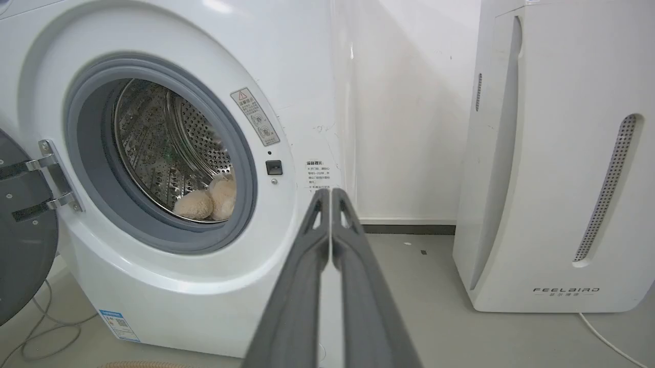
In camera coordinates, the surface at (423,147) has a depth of 81.1 cm.
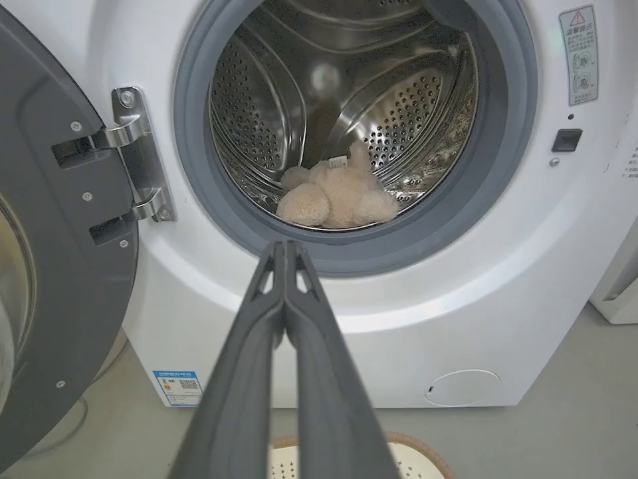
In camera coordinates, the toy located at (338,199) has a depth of 50.3 cm.
